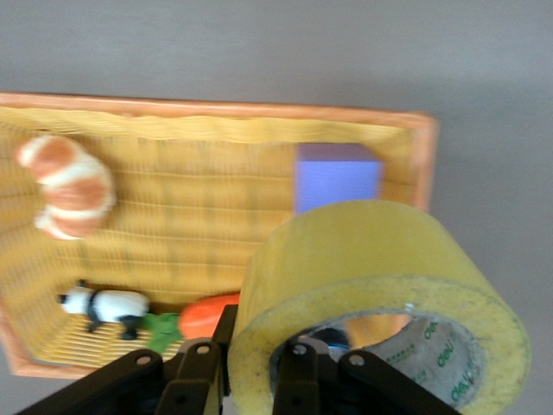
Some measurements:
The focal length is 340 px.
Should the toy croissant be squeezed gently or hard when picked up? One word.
Gently
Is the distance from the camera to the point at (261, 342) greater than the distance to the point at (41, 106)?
No
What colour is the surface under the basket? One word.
Gray
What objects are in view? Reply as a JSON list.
["roll of tape", "wicker basket", "toy croissant", "toy panda", "purple block", "orange object with a green end", "black gripper"]
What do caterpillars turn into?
Caterpillars turn into butterflies or moths.
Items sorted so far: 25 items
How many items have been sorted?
25 items have been sorted so far.
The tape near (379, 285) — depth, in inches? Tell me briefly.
Close to 4.1 inches.
